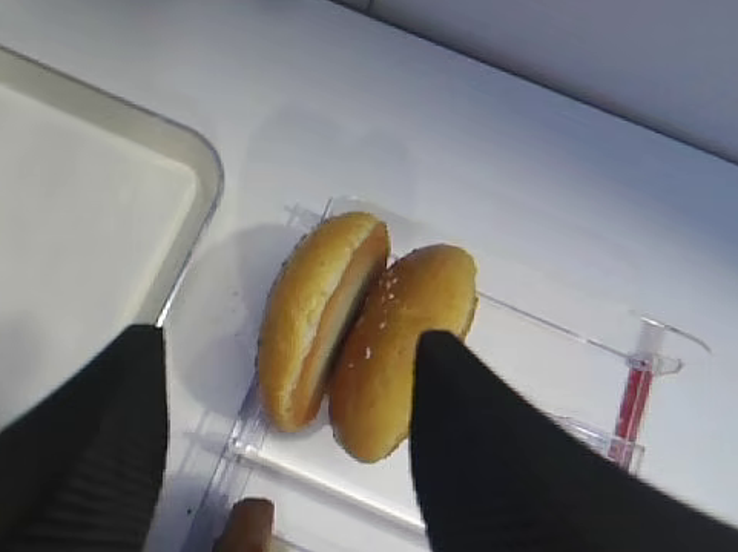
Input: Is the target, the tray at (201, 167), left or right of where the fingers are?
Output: Left
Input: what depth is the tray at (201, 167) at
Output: 384 mm
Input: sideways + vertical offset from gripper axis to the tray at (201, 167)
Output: Left by 49 mm, down by 52 mm
